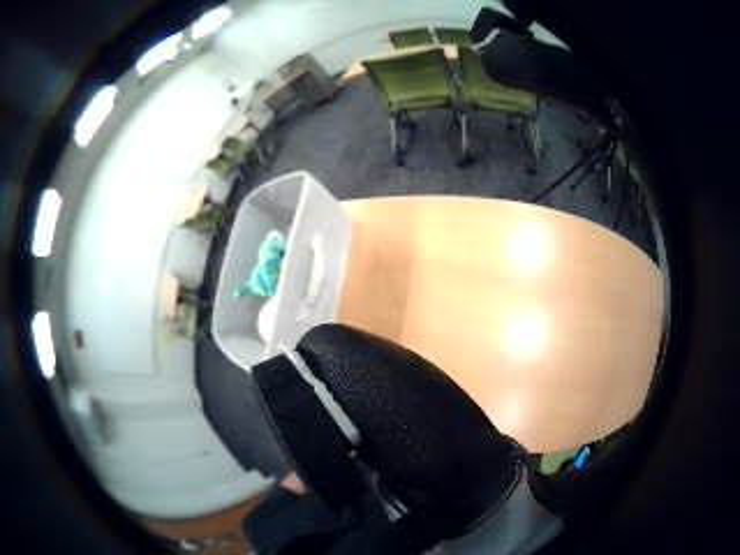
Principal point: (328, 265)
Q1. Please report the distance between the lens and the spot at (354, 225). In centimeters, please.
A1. 39.1 cm.

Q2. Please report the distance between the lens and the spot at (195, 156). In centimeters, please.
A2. 194.5 cm.

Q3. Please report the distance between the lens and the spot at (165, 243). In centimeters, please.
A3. 177.2 cm.

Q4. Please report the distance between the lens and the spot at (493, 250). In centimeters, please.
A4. 22.9 cm.

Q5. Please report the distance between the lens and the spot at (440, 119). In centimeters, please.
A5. 108.9 cm.

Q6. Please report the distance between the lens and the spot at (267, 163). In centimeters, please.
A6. 222.3 cm.

